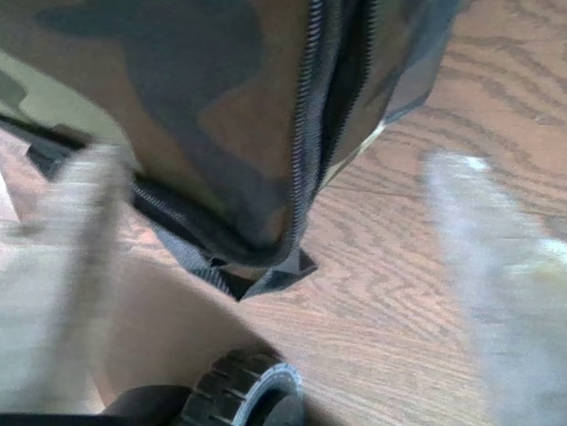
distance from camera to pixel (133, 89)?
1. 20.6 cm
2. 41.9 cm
1
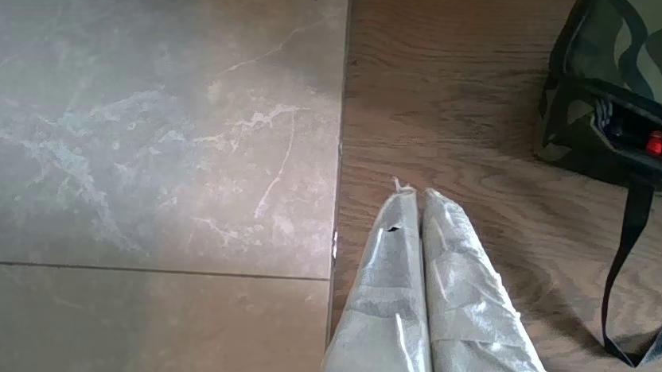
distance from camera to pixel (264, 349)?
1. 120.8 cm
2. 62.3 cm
2
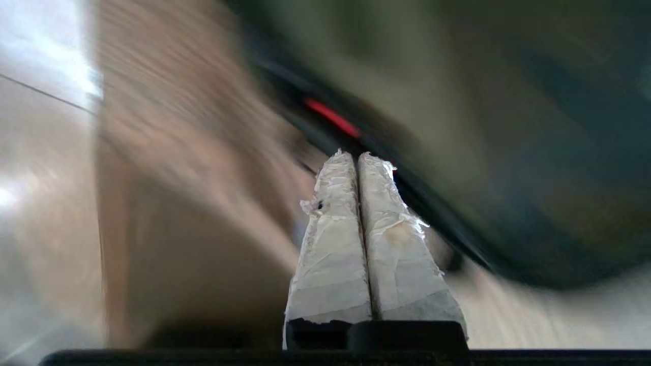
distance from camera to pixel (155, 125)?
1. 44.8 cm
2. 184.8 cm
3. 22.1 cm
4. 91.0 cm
1
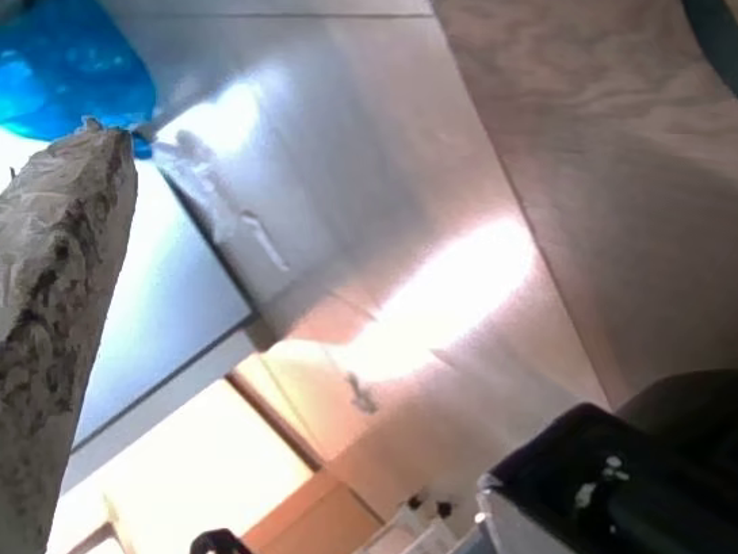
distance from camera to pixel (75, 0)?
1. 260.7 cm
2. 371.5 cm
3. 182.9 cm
3
